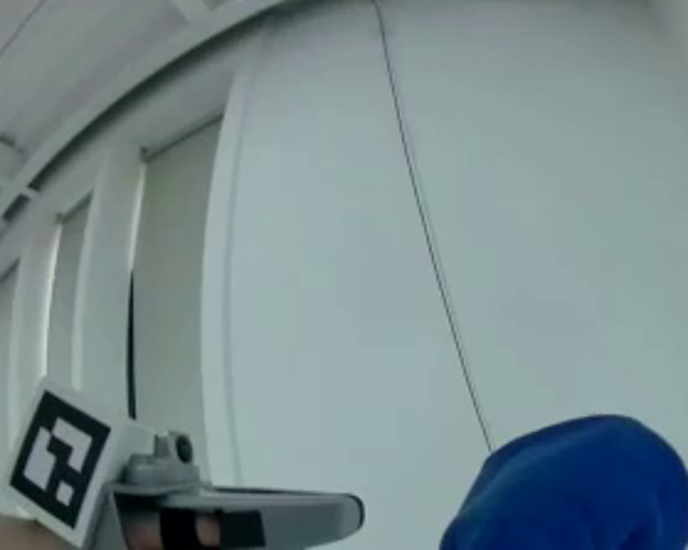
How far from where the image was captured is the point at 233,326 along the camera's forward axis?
119.7 cm

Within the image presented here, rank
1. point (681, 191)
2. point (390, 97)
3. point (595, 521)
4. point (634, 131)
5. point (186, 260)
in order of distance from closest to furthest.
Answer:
point (595, 521)
point (681, 191)
point (634, 131)
point (390, 97)
point (186, 260)

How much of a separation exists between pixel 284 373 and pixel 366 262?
1.215ft

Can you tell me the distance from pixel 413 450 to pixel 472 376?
232 millimetres

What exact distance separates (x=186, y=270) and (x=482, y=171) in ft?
3.967

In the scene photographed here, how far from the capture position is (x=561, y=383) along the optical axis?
0.693 meters

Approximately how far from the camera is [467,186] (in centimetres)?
96.5

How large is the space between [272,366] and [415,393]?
43.2 centimetres

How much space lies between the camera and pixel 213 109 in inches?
70.70

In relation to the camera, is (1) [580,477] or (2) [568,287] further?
(2) [568,287]

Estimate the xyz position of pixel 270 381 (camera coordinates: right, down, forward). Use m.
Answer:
(-0.216, 0.283, 1.072)

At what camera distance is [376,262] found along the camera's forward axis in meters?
1.018

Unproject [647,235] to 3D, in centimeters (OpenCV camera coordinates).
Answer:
(67.2, -14.5, 70.1)

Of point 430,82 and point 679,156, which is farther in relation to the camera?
point 430,82

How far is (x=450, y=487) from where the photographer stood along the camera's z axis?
742 mm

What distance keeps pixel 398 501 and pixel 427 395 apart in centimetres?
27.7

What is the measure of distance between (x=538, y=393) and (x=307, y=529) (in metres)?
0.703

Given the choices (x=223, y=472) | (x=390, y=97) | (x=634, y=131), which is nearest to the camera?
(x=634, y=131)

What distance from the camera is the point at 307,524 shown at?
180 mm

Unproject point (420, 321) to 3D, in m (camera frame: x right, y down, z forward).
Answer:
(0.180, 0.109, 0.905)

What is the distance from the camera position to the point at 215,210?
1.385m

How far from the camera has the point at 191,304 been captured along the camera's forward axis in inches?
61.42

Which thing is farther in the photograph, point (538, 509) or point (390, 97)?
point (390, 97)
